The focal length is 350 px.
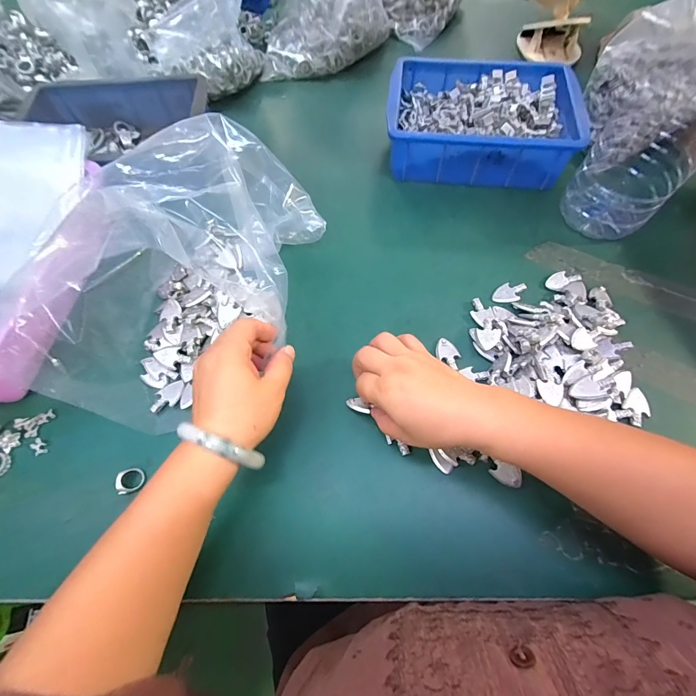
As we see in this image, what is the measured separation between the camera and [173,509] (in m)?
0.223

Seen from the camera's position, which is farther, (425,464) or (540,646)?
(425,464)

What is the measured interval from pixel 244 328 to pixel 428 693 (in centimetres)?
25.0

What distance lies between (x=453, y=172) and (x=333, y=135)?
221mm

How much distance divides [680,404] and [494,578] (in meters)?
0.255

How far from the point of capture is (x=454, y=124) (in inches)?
18.08

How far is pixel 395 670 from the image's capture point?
0.620 ft

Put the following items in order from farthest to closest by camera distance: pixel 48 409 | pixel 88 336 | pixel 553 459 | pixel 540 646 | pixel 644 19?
pixel 644 19 → pixel 48 409 → pixel 88 336 → pixel 553 459 → pixel 540 646

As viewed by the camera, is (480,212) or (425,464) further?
(480,212)

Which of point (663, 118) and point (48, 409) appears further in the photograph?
point (663, 118)

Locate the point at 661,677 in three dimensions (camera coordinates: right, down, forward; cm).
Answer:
(15.0, 15.8, 16.6)

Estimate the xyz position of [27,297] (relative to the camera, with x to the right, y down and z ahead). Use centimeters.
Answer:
(-26.3, -4.2, 28.5)

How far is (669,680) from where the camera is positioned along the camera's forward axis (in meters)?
0.164

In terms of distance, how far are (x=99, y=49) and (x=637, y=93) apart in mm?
738

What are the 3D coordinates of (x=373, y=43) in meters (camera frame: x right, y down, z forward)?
(0.045, -0.527, 0.601)

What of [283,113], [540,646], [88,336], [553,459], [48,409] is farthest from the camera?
[283,113]

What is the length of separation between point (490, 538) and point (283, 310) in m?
0.303

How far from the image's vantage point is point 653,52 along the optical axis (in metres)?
0.449

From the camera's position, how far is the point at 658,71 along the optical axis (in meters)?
0.432

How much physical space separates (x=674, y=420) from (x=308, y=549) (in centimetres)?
36.7

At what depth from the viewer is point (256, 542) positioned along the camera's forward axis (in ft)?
0.973

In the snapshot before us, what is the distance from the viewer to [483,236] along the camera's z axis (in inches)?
17.42

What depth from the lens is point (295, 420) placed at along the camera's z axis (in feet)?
1.116
